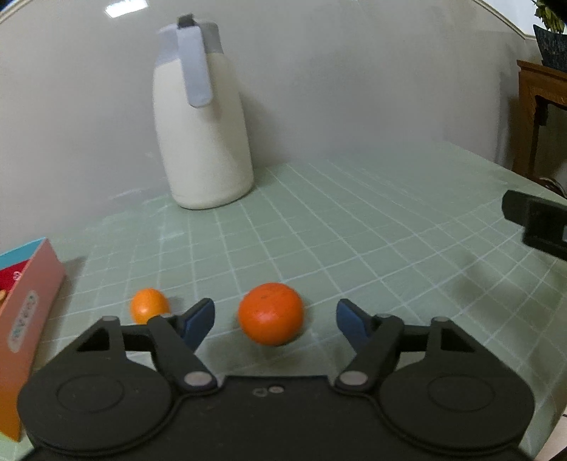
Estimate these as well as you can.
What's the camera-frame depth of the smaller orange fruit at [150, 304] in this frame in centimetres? 16.9 cm
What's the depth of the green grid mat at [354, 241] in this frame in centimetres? 25.1 cm
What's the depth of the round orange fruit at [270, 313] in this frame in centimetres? 14.7 cm
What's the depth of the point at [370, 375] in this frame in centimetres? 6.1 cm
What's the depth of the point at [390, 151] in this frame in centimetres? 51.1 cm
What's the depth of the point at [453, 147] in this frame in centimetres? 53.9 cm
